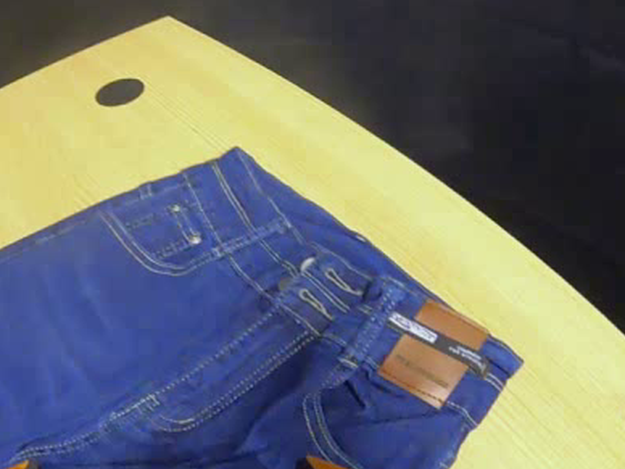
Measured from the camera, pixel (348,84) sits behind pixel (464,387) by 21.5 in.
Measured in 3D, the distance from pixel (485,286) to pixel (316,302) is 5.2 in.
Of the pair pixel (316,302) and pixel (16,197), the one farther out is pixel (16,197).
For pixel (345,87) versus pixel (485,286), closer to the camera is pixel (485,286).
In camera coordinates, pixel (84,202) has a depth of 16.2 in.
